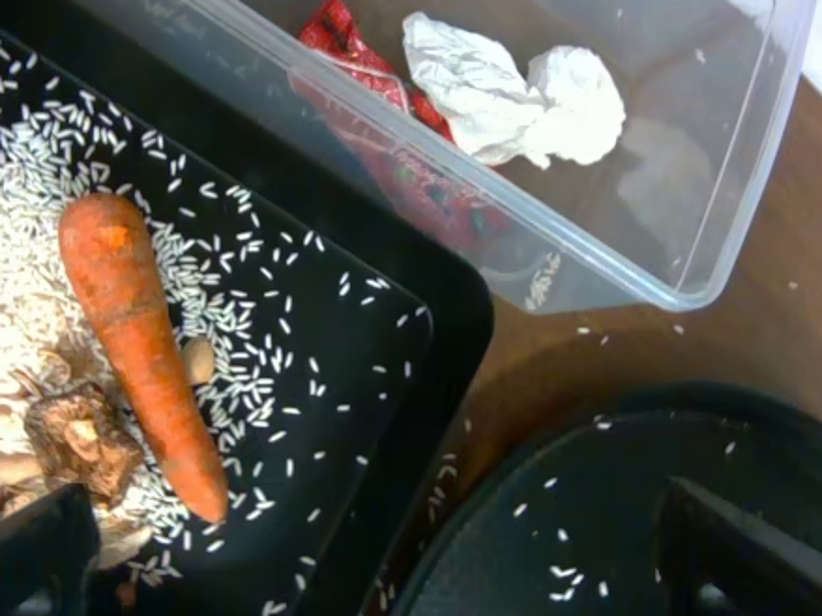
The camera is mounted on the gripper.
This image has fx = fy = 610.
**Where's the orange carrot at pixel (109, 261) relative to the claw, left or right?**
left

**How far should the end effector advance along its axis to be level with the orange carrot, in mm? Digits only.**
127

